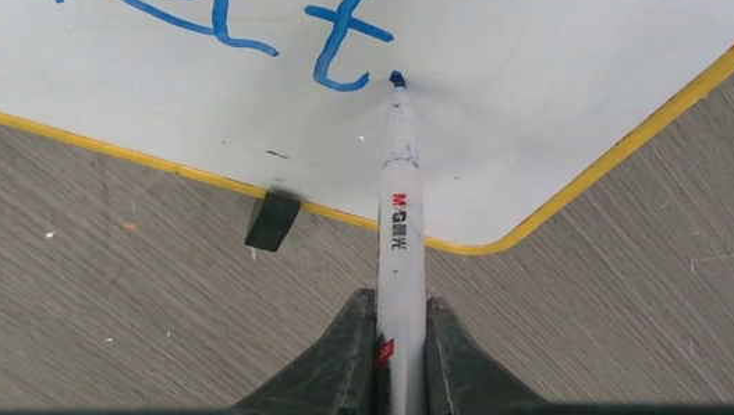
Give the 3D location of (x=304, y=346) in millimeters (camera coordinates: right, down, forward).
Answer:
(-28, 63, 274)

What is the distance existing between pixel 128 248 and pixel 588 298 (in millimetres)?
213

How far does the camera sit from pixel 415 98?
0.535 ft

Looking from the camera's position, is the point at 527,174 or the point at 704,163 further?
the point at 704,163

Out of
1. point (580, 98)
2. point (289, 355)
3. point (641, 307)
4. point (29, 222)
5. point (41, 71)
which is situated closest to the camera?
point (580, 98)

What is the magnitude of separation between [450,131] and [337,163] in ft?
0.143

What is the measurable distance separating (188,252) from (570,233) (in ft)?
0.566

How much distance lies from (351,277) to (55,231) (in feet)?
0.392

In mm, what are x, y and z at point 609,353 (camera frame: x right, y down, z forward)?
(127, 76, 303)

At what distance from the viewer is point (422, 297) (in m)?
0.119

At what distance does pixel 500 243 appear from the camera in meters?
0.227

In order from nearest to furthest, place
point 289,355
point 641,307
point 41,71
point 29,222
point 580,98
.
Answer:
1. point 580,98
2. point 41,71
3. point 29,222
4. point 289,355
5. point 641,307

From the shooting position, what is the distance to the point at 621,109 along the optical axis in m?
0.151

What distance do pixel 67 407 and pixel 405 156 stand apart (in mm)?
209

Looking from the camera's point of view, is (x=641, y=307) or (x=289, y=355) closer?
(x=289, y=355)

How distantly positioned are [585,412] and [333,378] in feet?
0.201

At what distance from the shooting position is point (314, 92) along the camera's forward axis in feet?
0.554

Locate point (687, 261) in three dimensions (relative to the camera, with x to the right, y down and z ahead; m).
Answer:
(0.165, 0.027, 0.296)

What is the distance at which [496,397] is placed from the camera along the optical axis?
80 mm

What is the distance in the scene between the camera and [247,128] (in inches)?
7.52

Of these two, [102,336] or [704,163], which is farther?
[704,163]

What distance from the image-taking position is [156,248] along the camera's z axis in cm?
25.2

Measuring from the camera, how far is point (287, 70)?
163 millimetres
